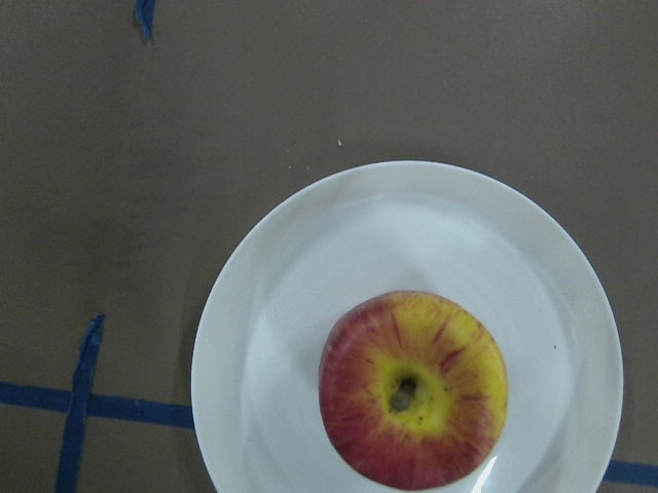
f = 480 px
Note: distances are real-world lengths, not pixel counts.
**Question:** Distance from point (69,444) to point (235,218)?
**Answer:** 0.127 metres

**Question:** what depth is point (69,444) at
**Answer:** 0.215 metres

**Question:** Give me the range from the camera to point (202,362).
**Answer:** 0.203 metres

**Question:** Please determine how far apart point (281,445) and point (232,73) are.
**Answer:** 0.174 metres

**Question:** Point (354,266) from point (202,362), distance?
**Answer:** 0.079 metres

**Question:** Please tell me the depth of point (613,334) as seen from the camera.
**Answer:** 0.213 metres

